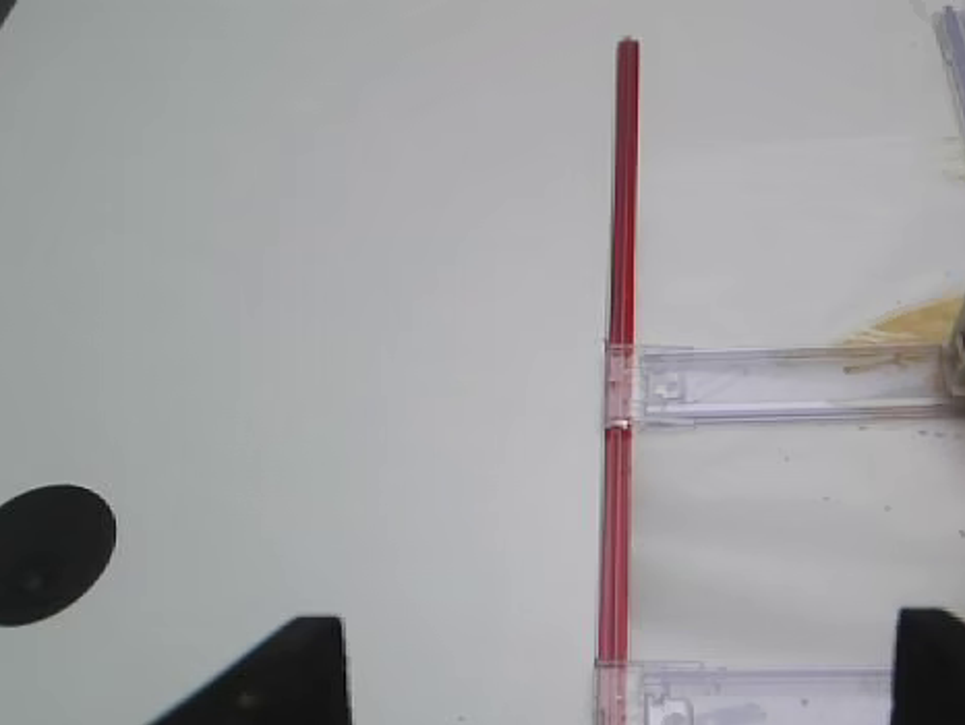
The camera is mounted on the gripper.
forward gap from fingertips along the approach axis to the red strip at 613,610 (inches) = 8
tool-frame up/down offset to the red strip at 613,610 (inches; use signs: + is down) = 4
